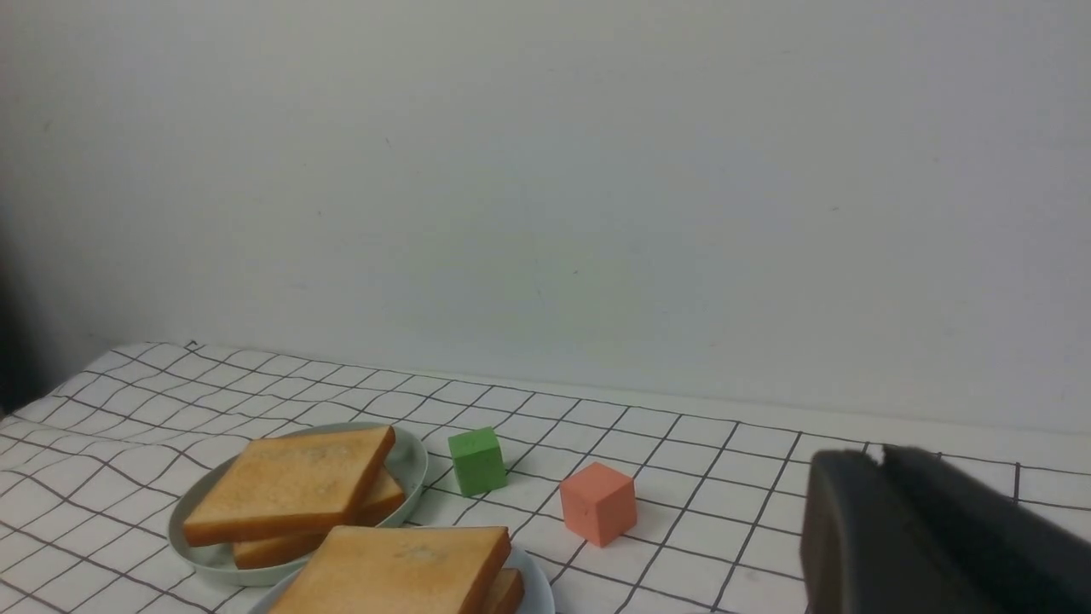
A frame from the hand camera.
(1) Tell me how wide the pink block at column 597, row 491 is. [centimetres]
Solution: roughly 5.6 centimetres
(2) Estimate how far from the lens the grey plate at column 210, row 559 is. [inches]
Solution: Its depth is about 20.8 inches.
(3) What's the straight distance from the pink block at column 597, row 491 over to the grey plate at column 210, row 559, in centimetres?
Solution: About 26.8 centimetres.
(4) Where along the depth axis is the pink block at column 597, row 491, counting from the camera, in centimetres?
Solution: 50.4 centimetres from the camera.
